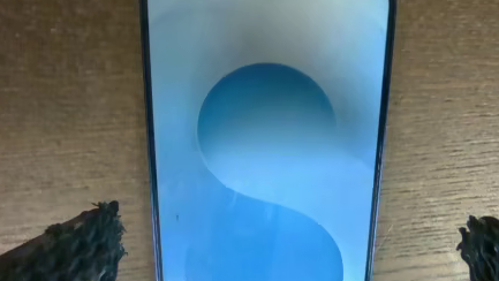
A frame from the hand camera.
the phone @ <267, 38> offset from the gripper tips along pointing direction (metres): 0.04
